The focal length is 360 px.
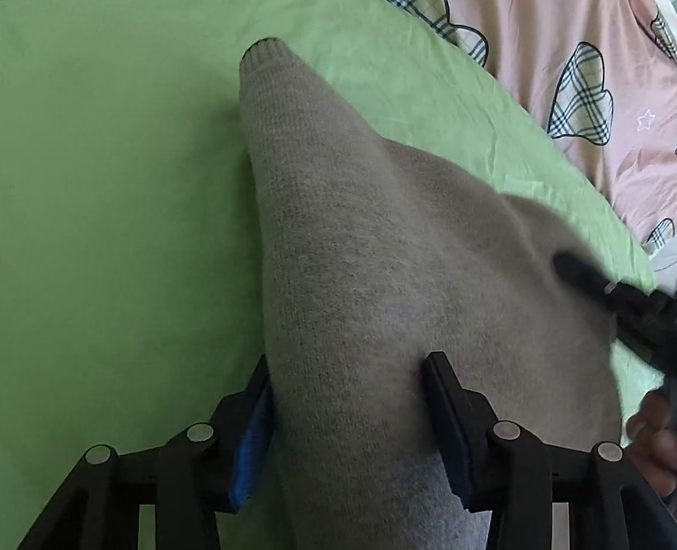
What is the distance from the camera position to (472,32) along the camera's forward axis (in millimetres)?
419

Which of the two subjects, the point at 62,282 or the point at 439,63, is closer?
the point at 62,282

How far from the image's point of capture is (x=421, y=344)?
12.0 centimetres

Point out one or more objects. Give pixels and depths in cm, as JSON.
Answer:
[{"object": "beige sweater", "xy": [359, 257], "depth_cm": 12.2}, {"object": "green sheet", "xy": [54, 180], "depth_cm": 11.2}]

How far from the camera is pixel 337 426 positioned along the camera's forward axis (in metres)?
0.095

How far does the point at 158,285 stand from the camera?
0.413 feet

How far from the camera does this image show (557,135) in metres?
0.546

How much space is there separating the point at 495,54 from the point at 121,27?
50.7 cm

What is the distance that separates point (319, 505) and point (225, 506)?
3.5 centimetres

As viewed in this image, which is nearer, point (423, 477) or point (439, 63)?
point (423, 477)

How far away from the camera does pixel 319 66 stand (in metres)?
0.259

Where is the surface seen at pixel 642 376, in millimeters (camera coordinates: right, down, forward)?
(506, 175, 433)

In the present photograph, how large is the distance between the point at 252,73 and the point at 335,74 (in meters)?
0.133

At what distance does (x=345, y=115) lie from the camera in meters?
0.160

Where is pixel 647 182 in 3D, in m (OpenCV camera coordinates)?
(0.727, -0.216, 0.606)

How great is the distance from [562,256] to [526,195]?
0.284 m

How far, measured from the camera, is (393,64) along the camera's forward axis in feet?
1.086
